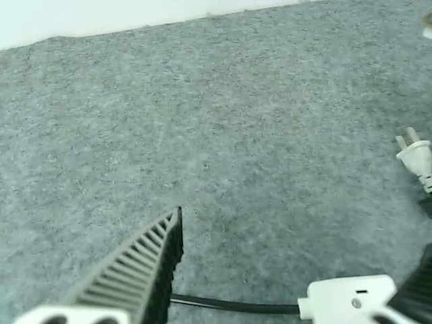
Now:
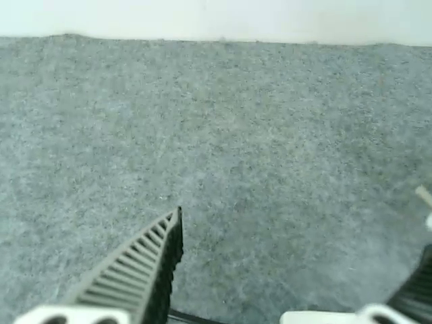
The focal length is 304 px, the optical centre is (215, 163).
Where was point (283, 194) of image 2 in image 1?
[293, 162]
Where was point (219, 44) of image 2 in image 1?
[206, 20]
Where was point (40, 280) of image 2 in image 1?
[56, 285]
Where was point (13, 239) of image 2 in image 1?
[25, 248]
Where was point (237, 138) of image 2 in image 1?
[238, 112]
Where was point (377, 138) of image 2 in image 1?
[388, 88]
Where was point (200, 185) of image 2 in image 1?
[205, 167]
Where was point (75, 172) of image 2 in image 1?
[77, 173]
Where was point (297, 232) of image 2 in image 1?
[314, 199]
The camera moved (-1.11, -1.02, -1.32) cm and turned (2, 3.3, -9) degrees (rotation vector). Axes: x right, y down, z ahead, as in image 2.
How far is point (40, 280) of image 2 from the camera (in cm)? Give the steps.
Match in image 1: (56, 285)
Lens distortion: small
Without the rotation = (56, 285) rotated by (-2, -3.3, 9) degrees = (12, 273)
Disparity in x = 12 - 40 = -28 px
Pixels from centre = 12 - 215 = -203 px
Depth = (focal length * move right - pixels from centre * move ahead) / disparity = (304 * (-1.11) - (-203) * (-1.32)) / (-28) = (-337.44 - 267.96) / (-28) = -605.4 / (-28) = 21.6 cm
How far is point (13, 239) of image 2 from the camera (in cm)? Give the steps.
Match in image 1: (25, 248)
Lens distortion: small
Without the rotation = (25, 248) rotated by (-2, -3.3, 9) degrees = (-15, 229)
Disparity in x = -15 - 13 = -28 px
Pixels from centre = -15 - 215 = -230 px
Depth = (focal length * move right - pixels from centre * move ahead) / disparity = (304 * (-1.11) - (-230) * (-1.32)) / (-28) = (-337.44 - 303.6) / (-28) = -641.04 / (-28) = 22.9 cm
